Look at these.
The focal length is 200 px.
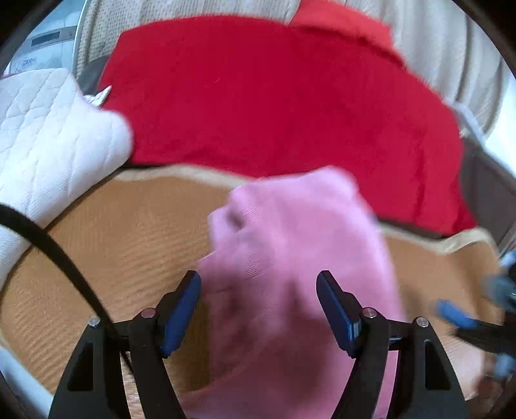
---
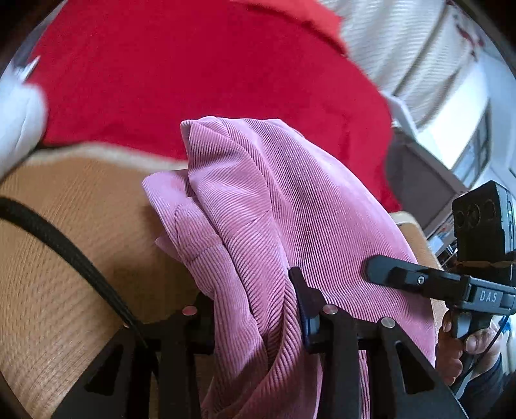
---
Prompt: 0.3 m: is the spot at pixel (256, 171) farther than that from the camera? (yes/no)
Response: No

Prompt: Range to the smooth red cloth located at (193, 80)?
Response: 0.328 m

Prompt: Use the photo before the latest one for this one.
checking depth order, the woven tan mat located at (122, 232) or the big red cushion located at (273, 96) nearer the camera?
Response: The woven tan mat

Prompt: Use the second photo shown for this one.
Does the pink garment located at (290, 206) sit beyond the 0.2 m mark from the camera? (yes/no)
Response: No

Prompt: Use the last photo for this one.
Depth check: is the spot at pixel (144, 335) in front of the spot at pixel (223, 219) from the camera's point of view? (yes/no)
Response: Yes

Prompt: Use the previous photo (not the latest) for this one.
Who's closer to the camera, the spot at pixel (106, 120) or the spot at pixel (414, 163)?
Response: The spot at pixel (106, 120)

